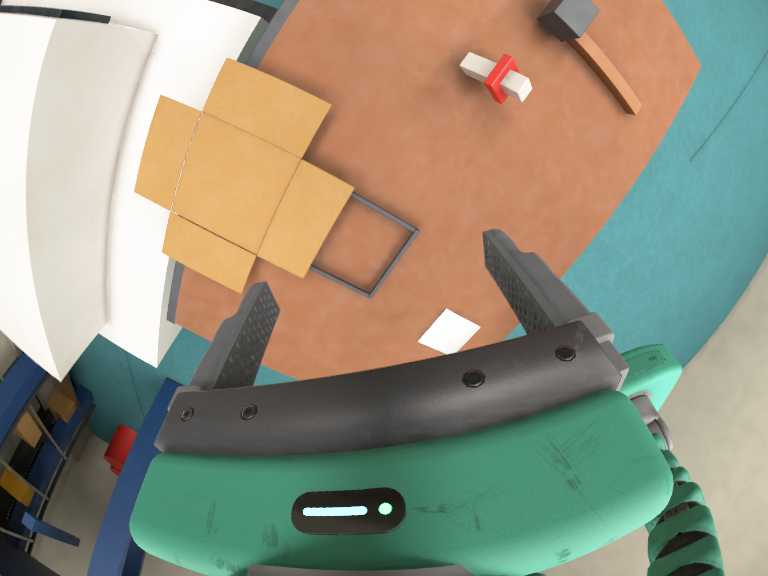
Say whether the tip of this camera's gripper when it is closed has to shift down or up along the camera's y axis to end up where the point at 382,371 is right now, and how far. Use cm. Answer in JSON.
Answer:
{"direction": "down", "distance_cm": 2.6}

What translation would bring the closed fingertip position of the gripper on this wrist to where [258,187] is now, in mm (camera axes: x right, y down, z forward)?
(-186, -145, 273)

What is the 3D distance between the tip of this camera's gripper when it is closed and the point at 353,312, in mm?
450

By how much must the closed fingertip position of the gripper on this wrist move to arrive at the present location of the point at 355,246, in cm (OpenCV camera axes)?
(-4.4, -6.3, 36.9)

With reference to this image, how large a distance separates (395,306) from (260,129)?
39.4 centimetres

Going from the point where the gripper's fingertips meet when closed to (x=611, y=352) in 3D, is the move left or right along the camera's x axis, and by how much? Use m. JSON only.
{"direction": "right", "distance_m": 0.066}

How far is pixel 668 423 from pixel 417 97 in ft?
14.074

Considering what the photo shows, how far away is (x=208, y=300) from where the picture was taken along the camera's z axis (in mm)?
567

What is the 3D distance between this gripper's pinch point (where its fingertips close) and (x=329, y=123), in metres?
0.358

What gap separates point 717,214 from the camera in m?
1.365

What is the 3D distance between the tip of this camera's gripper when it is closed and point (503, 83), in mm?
338

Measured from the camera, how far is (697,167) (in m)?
1.192

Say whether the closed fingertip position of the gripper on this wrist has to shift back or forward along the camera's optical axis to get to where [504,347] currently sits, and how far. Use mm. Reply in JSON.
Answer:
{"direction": "back", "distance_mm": 90}

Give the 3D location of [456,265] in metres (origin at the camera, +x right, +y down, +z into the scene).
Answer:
(0.132, -0.041, 0.549)

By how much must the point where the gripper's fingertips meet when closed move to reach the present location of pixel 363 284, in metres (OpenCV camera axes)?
(-0.033, 0.001, 0.410)

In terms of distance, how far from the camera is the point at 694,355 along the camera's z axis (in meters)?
2.309

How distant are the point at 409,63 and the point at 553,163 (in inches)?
11.45

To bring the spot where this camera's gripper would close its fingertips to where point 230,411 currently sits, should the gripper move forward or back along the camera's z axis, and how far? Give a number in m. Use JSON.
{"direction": "back", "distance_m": 0.089}

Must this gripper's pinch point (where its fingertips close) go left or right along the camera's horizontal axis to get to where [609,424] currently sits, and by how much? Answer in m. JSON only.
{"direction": "right", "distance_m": 0.043}

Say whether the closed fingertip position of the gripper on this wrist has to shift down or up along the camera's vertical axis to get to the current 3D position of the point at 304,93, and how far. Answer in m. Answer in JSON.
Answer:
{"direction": "up", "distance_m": 0.259}
